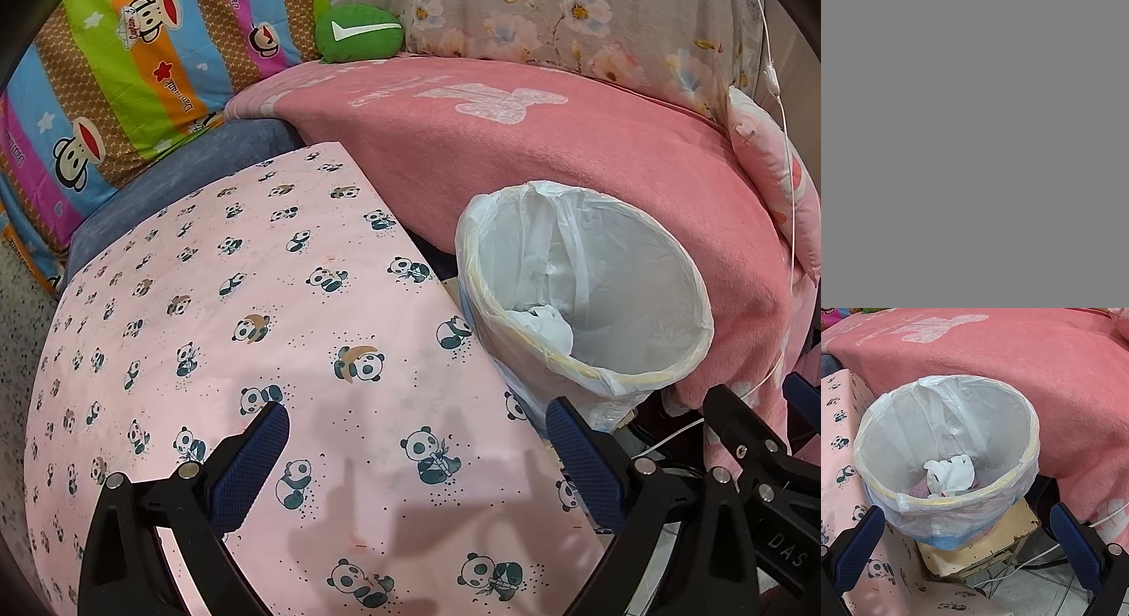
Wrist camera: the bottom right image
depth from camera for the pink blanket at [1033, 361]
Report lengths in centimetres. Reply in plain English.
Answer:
The pink blanket at [1033, 361] sits 30.1 centimetres from the camera.
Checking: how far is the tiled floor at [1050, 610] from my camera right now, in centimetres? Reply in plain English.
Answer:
From the lens, the tiled floor at [1050, 610] is about 65.5 centimetres away.
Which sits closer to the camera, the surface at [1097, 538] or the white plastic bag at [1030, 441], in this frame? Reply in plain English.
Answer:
The surface at [1097, 538] and the white plastic bag at [1030, 441] differ in depth, and the closer of them is the surface at [1097, 538].
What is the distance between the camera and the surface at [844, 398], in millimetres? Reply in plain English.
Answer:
Relative to the camera, the surface at [844, 398] sits at a depth of 349 millimetres.
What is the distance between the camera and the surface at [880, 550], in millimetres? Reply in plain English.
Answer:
The surface at [880, 550] lies at roughly 182 millimetres from the camera.
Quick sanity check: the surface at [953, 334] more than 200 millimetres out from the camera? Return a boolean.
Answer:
True
